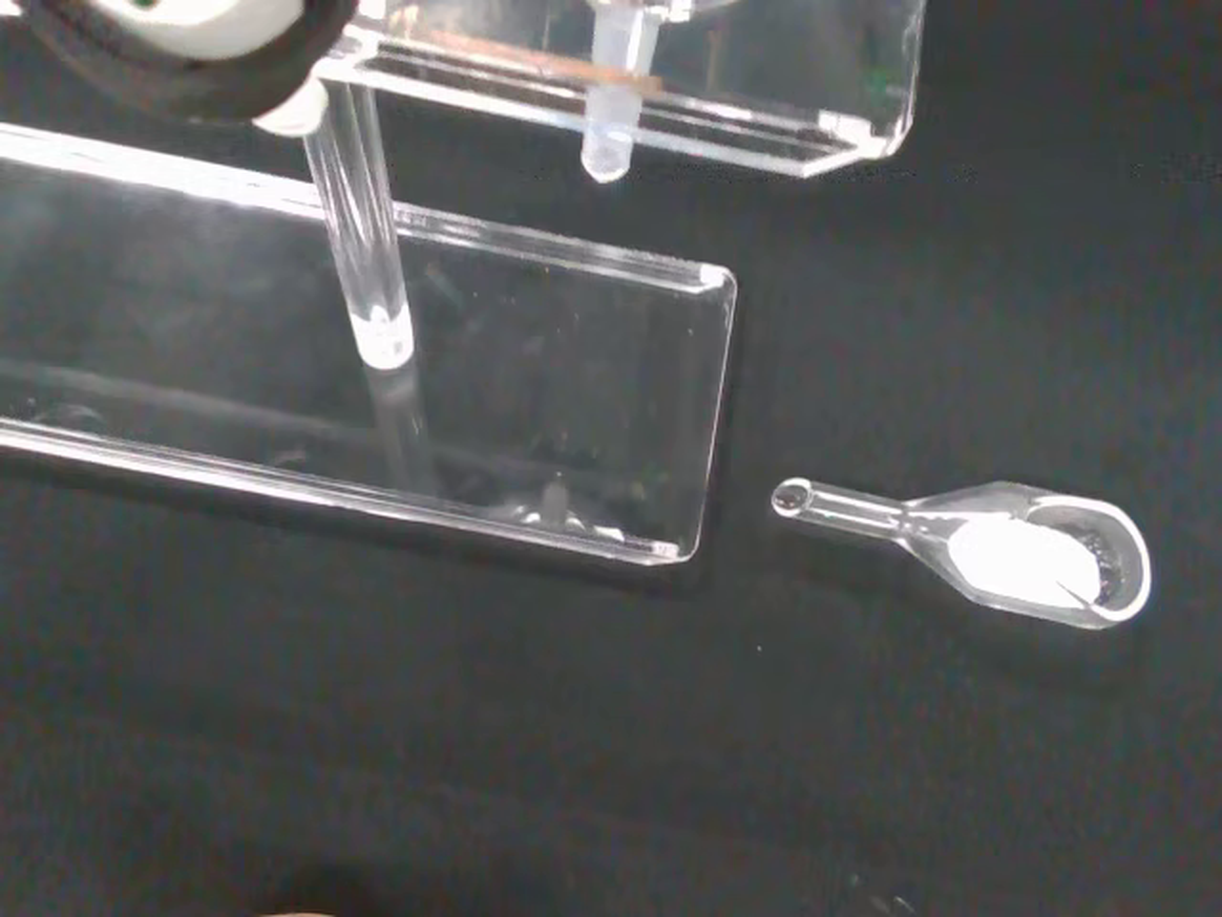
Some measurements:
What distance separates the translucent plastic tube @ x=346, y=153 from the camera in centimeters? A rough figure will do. As far as I can tell, the translucent plastic tube @ x=346, y=153 is 24 centimetres from the camera.
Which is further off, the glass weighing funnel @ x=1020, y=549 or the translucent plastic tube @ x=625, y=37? In this photo, of the glass weighing funnel @ x=1020, y=549 and the translucent plastic tube @ x=625, y=37, the more distant one is the glass weighing funnel.
